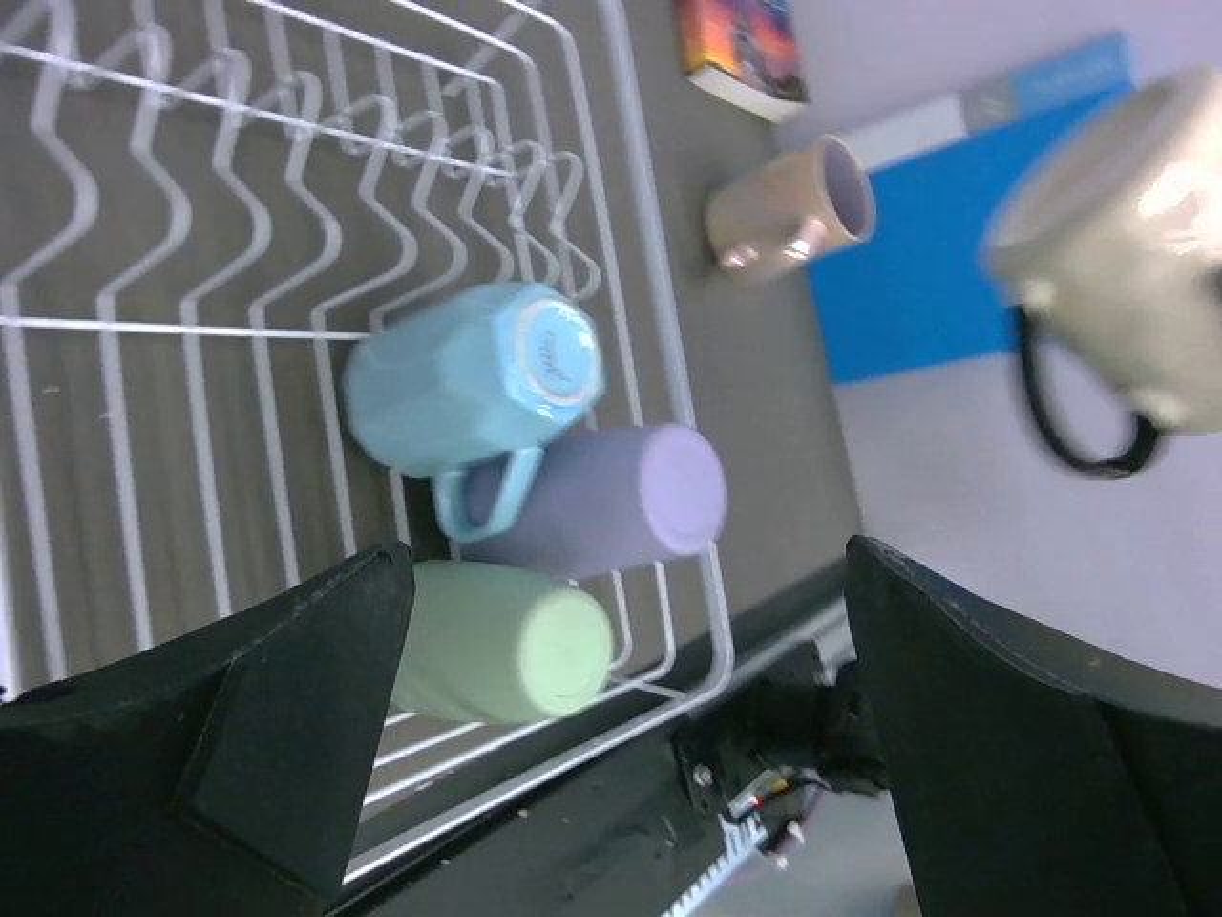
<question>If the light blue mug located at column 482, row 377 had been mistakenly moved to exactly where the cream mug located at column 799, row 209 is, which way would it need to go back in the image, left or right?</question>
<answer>left</answer>
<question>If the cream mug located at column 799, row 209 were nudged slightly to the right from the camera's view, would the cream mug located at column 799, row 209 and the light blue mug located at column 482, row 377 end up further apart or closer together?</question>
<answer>further apart</answer>
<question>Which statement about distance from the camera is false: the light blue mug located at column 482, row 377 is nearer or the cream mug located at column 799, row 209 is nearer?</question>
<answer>the cream mug is nearer</answer>
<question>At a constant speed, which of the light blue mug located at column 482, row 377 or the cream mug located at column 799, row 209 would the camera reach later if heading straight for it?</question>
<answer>the cream mug</answer>
